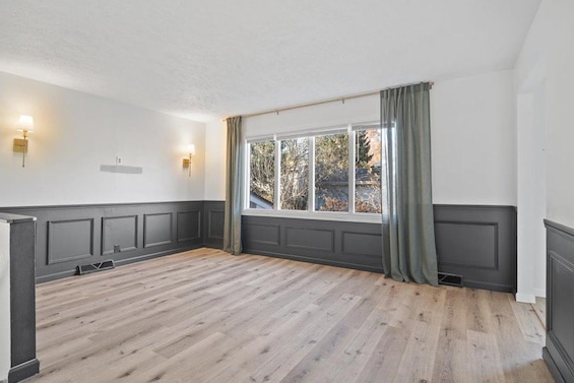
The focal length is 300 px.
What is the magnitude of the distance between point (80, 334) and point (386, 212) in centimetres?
366

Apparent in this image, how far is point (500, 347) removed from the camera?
2364mm

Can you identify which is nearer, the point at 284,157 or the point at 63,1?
the point at 63,1

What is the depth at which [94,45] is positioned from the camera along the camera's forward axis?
9.17 feet

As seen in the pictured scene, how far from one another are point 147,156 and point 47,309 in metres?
2.80

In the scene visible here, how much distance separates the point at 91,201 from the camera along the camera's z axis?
4299 mm

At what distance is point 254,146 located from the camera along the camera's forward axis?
5718 millimetres

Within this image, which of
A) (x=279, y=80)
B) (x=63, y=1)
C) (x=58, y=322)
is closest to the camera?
(x=63, y=1)

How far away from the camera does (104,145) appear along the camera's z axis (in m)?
4.42

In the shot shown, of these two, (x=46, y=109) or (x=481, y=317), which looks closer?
(x=481, y=317)

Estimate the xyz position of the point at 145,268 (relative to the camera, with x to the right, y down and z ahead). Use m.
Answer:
(-2.15, 1.17, 4.46)

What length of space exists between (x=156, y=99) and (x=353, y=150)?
3.14 meters

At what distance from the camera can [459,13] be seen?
245cm

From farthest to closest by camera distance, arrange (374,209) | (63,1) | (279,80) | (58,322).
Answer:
(374,209) → (279,80) → (58,322) → (63,1)

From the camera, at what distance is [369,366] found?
2.08 m

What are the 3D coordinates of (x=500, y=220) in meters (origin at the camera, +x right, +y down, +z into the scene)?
(2.54, 0.35, 3.70)

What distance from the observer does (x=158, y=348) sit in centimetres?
221

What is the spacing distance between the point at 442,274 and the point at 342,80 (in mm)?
2797

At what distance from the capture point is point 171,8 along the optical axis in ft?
7.45

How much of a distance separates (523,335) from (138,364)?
9.86ft

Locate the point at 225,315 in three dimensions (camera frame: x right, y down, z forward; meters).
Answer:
(-0.59, 1.17, 2.83)

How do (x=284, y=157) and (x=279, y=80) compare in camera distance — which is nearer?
(x=279, y=80)

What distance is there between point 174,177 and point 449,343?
15.9ft
